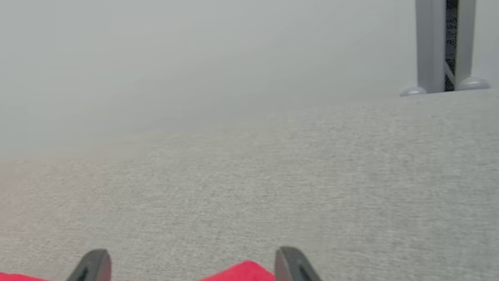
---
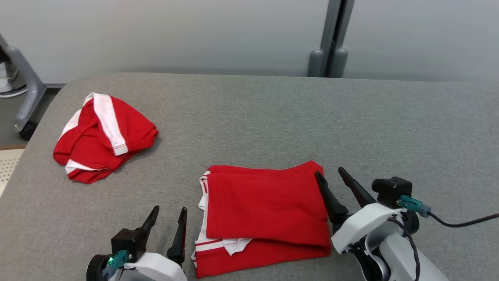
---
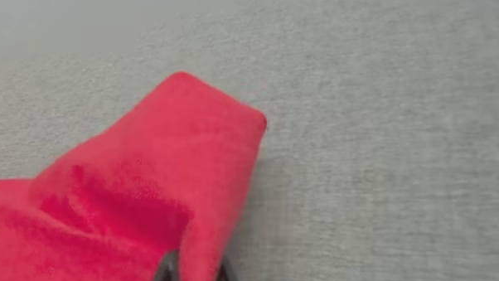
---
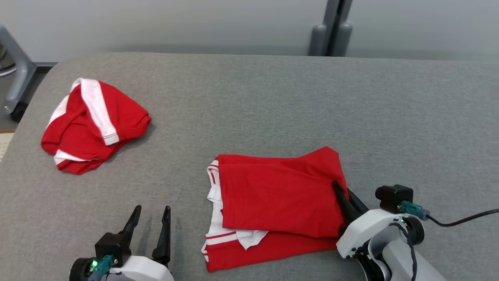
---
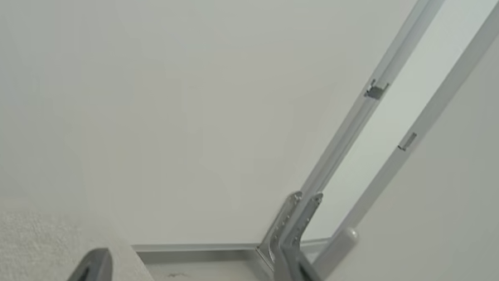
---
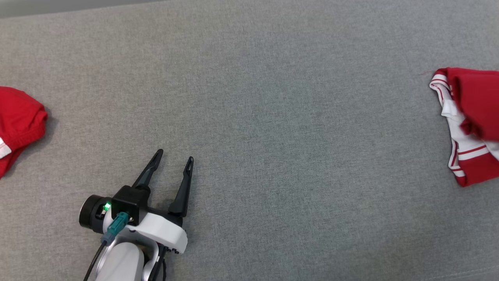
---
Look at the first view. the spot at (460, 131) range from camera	28 cm
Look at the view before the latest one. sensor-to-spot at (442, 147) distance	70 cm
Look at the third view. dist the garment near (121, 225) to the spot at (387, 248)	7 cm
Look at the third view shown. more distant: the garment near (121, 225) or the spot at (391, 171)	The spot at (391, 171)
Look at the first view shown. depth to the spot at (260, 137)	34 cm
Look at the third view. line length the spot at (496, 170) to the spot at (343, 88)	6 cm
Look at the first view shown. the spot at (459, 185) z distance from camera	23 cm
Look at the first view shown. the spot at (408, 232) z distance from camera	21 cm
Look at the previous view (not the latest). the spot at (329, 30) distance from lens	72 cm
